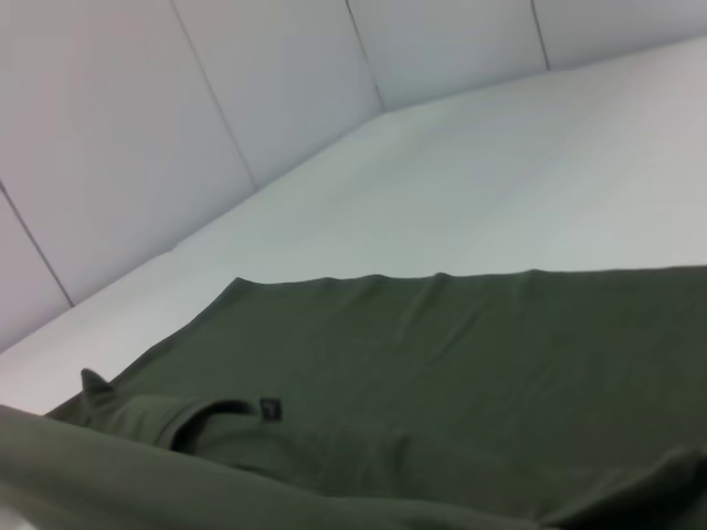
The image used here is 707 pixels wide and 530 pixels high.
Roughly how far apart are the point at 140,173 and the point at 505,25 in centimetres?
67.1

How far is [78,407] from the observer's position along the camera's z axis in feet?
1.991

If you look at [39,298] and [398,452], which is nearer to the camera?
[398,452]

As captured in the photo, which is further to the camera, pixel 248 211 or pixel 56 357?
pixel 248 211

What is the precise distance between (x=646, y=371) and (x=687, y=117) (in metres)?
0.457

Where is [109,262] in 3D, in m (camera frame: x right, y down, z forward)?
(-0.374, -0.009, 1.009)

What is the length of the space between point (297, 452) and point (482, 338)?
14.4 centimetres

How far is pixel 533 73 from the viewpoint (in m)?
1.200

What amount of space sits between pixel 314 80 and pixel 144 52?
14.29 inches

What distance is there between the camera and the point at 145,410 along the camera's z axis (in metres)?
0.543

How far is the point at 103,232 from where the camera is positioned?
1002 mm

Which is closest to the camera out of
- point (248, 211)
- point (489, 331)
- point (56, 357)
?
point (489, 331)

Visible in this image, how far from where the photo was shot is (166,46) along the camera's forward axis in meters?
1.079

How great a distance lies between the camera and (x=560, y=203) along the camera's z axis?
0.628 m

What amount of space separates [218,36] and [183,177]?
0.838 ft

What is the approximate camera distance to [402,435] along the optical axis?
387mm

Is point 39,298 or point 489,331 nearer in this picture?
point 489,331

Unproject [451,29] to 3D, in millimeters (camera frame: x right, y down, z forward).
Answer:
(170, -444, 1251)

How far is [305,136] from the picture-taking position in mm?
1299

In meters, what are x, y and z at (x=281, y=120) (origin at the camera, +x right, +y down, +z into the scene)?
(-0.147, -0.276, 1.253)

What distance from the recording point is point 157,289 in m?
0.878

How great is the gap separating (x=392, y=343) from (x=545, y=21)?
0.843m

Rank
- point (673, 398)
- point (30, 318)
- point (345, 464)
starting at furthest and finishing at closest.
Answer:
point (30, 318) > point (345, 464) > point (673, 398)
